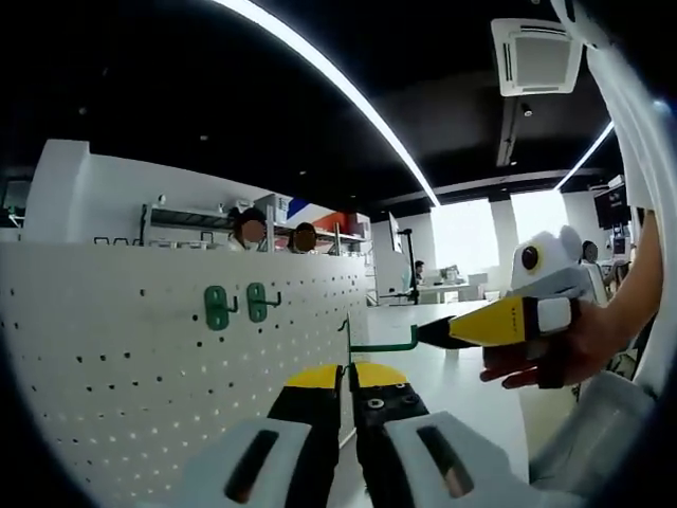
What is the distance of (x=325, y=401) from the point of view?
75mm

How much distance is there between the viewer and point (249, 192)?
306.3cm

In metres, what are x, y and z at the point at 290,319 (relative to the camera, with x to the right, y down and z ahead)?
(-0.067, 0.078, 0.276)

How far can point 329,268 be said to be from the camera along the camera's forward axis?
0.362 m

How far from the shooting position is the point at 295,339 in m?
0.279

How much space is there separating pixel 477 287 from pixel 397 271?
8.078 feet

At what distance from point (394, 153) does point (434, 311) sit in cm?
269.5

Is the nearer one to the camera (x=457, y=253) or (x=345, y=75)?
(x=345, y=75)

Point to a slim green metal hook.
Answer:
[387, 347]

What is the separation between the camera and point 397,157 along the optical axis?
10.962 feet

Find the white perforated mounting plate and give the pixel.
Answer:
(138, 349)

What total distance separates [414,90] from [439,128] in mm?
932

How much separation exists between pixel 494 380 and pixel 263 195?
3.583m

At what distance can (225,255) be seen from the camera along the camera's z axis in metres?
0.208

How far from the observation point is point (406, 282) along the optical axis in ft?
7.604

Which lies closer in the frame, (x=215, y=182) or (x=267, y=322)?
(x=267, y=322)

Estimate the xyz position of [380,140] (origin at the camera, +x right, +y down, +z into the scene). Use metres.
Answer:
(0.549, -1.704, 2.866)

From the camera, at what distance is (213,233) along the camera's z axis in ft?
8.578

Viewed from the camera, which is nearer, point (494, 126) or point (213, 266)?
point (213, 266)
